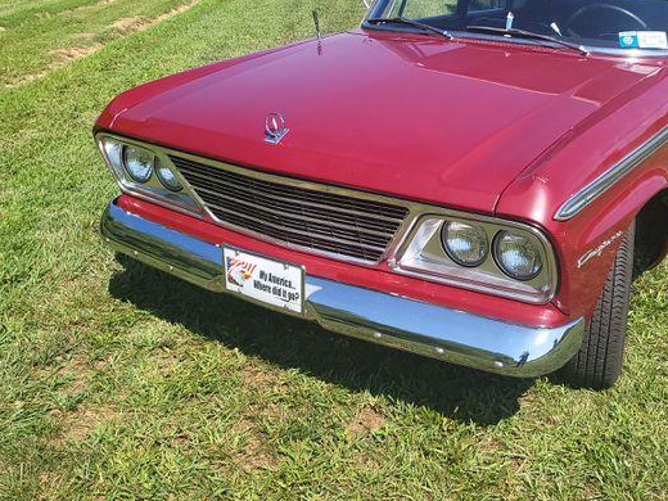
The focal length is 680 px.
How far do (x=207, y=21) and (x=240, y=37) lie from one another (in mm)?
2515

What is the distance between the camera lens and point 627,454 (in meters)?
2.24

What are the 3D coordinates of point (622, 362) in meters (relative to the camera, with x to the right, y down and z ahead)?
(1.09, 0.42, 2.52)

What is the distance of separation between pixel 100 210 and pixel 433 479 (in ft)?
9.25

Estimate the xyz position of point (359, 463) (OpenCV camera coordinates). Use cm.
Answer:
(9, 69, 228)

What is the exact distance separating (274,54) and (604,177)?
1.80m

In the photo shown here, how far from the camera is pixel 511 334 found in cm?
195

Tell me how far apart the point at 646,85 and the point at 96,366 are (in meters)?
2.37

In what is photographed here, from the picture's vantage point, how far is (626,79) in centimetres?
248

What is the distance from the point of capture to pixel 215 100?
8.53 ft

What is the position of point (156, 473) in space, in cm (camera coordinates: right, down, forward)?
(-55, 70, 227)

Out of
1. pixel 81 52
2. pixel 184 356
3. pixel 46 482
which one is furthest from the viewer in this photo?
pixel 81 52

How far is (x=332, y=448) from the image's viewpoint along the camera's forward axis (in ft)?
7.66

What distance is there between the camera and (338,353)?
2802 mm

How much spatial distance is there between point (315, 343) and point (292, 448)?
1.98 feet

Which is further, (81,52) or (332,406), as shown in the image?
(81,52)

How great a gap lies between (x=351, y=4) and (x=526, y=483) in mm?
12987

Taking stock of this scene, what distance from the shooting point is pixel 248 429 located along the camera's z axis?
2.45 metres

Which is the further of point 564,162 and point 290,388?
point 290,388

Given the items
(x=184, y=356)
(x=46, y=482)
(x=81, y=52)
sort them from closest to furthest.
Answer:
(x=46, y=482)
(x=184, y=356)
(x=81, y=52)

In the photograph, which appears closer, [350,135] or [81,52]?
[350,135]

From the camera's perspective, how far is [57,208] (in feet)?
14.0

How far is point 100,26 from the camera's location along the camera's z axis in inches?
452
